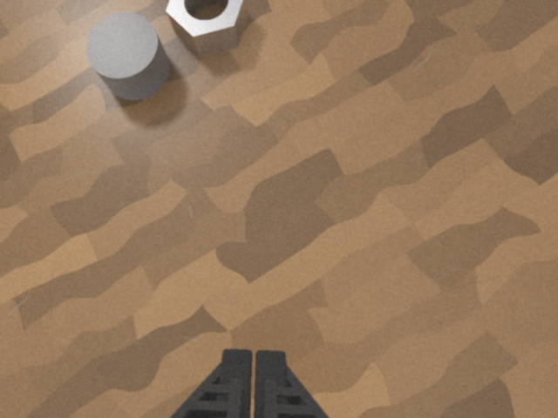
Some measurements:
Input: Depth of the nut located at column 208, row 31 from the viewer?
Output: about 0.199m
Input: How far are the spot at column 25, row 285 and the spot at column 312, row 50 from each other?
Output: about 0.167m
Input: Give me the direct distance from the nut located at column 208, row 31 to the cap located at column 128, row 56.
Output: about 0.037m
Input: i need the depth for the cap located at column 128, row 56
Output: about 0.192m
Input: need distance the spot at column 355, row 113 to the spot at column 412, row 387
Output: about 0.116m
